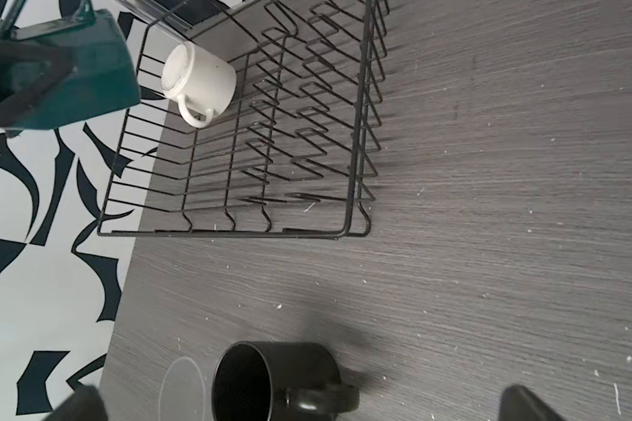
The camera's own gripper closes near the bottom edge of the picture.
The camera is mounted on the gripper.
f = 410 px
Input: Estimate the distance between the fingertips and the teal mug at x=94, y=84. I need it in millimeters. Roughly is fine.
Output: 324 mm
